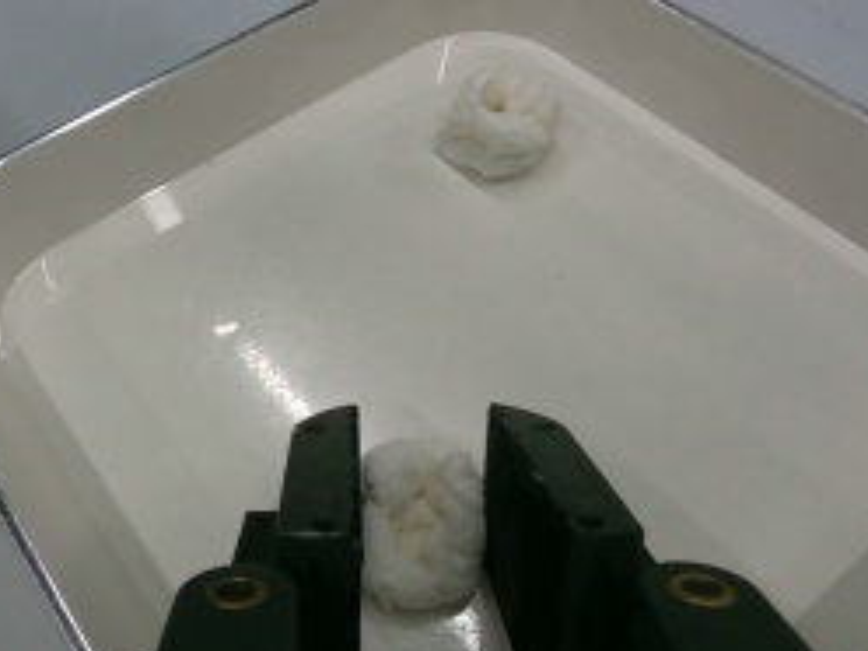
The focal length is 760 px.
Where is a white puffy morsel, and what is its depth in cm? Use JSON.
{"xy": [425, 488], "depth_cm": 9.2}
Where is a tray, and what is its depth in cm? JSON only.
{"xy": [764, 295], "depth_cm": 13.0}
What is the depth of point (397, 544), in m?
0.090
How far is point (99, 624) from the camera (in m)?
0.104
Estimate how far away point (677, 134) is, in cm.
15.1
